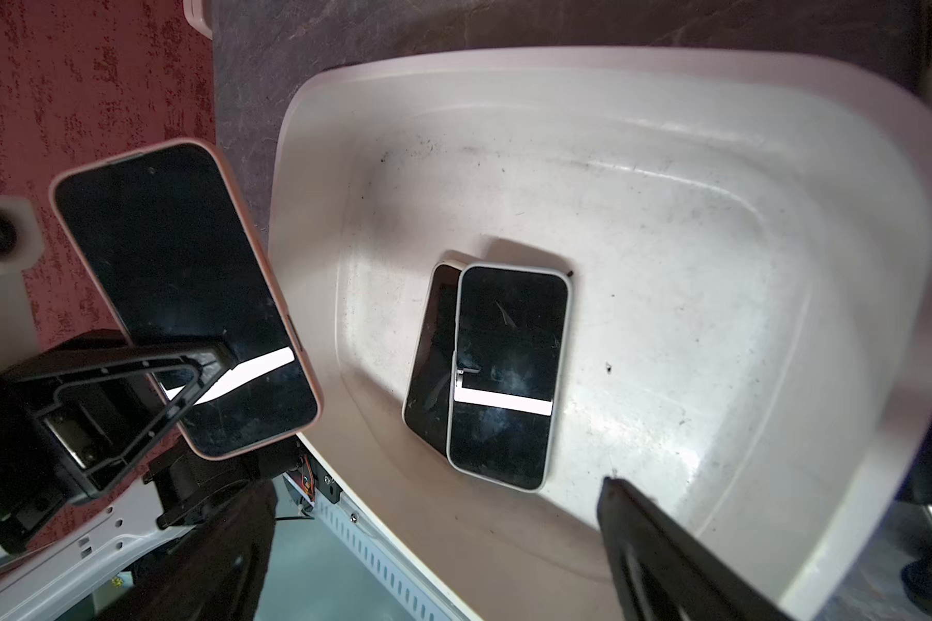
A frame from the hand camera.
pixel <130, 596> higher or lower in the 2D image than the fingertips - lower
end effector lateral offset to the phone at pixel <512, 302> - 5 centimeters right
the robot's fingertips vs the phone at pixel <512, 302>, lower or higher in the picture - lower
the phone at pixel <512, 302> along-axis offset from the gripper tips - 15 centimeters
